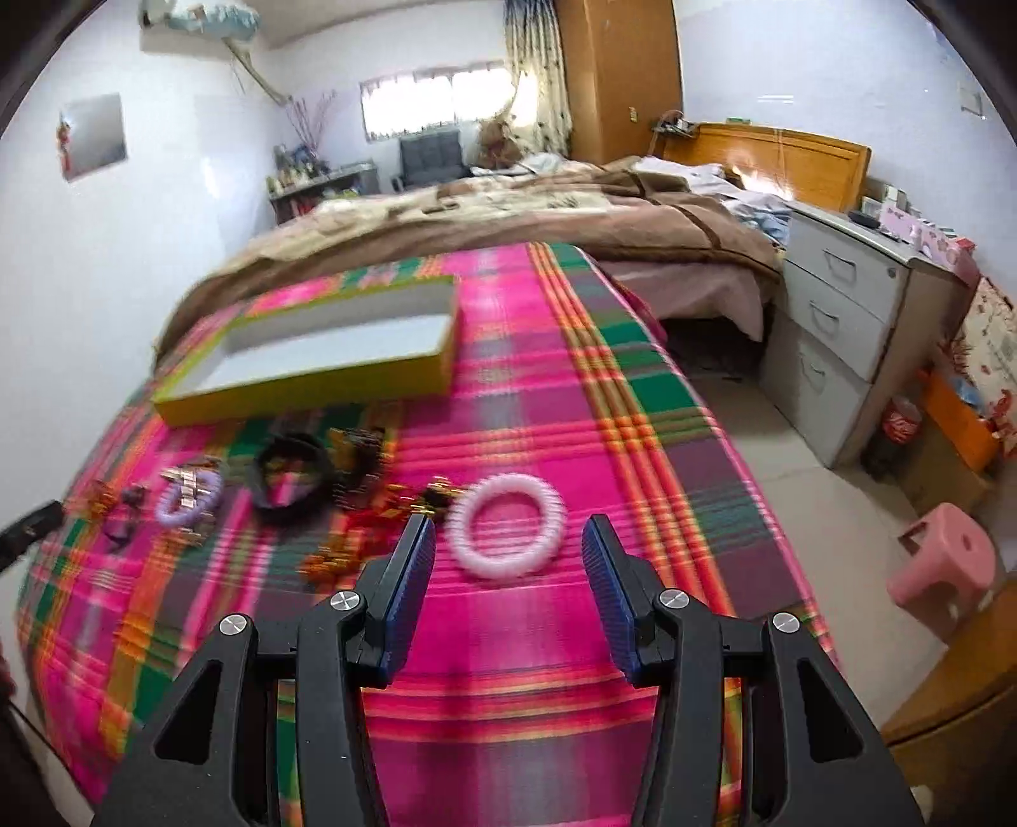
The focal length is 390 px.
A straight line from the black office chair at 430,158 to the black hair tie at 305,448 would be 114 inches long.
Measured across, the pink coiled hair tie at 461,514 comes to 2 inches.
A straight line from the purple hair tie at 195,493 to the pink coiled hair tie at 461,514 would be 7 inches long.
